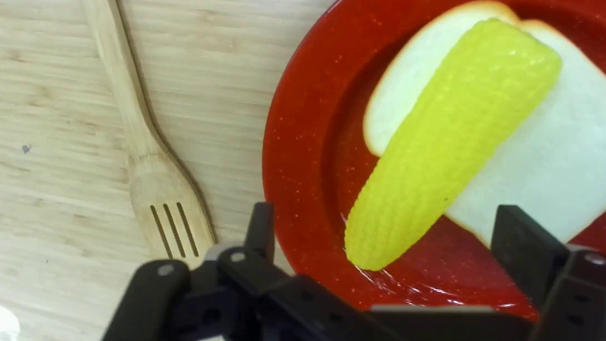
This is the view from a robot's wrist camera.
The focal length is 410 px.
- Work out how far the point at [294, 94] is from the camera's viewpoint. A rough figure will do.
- 0.23 meters
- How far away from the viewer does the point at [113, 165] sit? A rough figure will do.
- 0.31 meters
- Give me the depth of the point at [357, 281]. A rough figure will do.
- 0.27 meters
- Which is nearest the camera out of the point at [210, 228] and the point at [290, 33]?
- the point at [290, 33]
